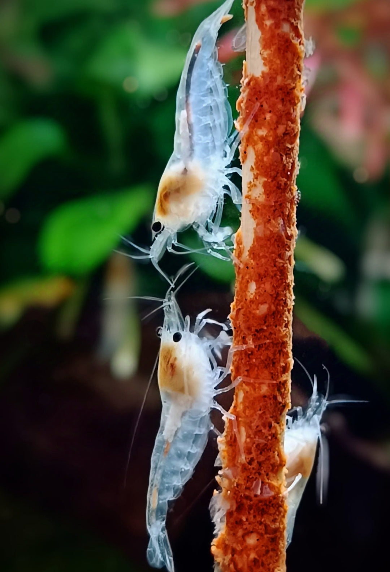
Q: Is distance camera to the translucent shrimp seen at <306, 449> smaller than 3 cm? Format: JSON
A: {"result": false}
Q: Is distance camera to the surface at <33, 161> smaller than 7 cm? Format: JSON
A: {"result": false}
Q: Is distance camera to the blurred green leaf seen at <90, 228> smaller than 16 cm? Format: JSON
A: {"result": true}
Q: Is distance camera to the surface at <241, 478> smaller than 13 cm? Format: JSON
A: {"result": true}
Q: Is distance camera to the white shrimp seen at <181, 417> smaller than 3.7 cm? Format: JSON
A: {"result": false}
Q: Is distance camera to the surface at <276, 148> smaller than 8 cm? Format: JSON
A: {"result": true}
